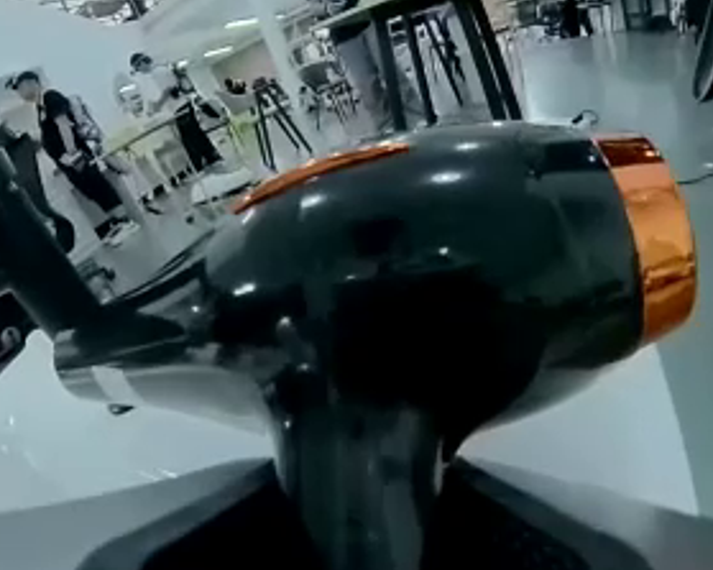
**Depth of pixel (x=267, y=16) minus depth of pixel (x=601, y=103) in centimeters? Tell me briefly.**
That's about 304 cm.

**Tell me the distance from the viewpoint to pixel (x=609, y=62). Answer in centimeters. Tell me briefly.**
The camera is 245 cm from pixel (x=609, y=62).

**Quick one: depth of pixel (x=54, y=29) in centimeters? Tell me briefly.**
Pixel (x=54, y=29) sits about 315 cm away.

**How much larger is the depth of pixel (x=663, y=11) than that of pixel (x=26, y=144) in centimeters? Tell me briefly.**
I'd say 140 cm.

**From the camera, how far is pixel (x=629, y=85) in centimeters? Tell me briefly.**
Roughly 186 cm.

**Pixel (x=609, y=62) is how far from pixel (x=663, y=11) in centimeters? Tell me briefly.**
It's about 212 cm.

